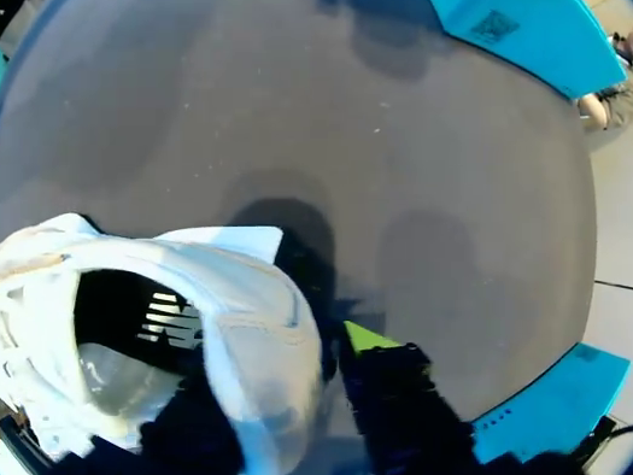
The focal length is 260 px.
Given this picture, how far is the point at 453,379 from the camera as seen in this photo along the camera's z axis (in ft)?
0.591

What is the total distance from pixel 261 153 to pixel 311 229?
0.057 meters

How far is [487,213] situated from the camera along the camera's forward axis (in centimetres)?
17.5

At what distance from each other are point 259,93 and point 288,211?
0.272ft

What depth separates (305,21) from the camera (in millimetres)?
147

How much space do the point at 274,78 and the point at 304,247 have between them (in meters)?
0.116

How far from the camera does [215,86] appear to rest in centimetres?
14.2

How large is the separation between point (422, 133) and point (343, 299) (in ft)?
0.429

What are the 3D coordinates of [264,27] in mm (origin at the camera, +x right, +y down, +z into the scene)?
(-39, -162, 143)

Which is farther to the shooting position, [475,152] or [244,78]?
[475,152]

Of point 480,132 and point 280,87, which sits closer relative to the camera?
point 280,87

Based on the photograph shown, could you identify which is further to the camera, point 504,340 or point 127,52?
point 504,340

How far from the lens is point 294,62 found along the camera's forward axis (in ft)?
0.487

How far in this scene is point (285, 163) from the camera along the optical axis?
0.152m

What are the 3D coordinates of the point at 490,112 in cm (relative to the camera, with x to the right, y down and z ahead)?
(16.2, -11.3, 17.3)

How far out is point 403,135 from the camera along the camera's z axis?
0.530 ft

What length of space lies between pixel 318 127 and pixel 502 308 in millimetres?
221

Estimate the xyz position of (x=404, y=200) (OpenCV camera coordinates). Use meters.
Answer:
(0.060, -0.025, 0.163)

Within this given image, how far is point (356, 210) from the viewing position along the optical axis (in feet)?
0.522

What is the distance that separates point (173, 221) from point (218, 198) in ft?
0.113

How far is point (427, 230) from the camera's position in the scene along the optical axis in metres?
0.167
